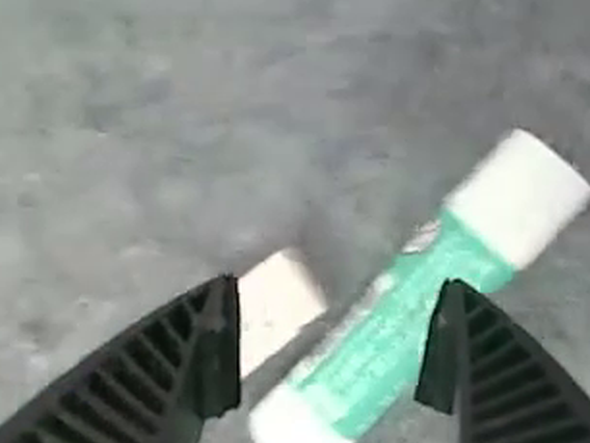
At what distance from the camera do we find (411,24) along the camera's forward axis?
197 mm

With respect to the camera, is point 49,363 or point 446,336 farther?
point 49,363

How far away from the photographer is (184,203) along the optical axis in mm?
208

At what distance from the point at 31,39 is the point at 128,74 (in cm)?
2.8

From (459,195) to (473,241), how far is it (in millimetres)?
12

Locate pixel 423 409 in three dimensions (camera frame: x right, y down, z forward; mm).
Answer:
(28, 42, 195)

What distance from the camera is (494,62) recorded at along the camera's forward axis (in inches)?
7.59

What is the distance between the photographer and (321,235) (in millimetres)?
200

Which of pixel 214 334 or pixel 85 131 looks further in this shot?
pixel 85 131

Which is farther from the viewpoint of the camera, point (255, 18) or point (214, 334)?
point (255, 18)

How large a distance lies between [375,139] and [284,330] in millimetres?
48

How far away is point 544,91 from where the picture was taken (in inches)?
7.48

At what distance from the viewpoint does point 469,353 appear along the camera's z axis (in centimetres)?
11.6

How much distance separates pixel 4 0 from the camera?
0.22m

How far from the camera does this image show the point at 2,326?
0.22 metres

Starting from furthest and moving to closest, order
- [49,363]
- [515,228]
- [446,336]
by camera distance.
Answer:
[49,363] → [515,228] → [446,336]

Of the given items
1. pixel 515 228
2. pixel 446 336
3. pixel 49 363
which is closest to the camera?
pixel 446 336

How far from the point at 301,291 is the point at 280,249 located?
0.01 m

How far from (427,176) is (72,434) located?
0.11 m

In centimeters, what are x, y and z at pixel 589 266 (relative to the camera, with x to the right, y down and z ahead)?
(6.3, 1.0, 18.6)

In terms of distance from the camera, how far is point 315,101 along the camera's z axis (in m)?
0.20

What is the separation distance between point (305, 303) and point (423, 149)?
0.04 meters

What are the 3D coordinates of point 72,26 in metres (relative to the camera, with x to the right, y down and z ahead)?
(-0.056, -0.049, 0.217)
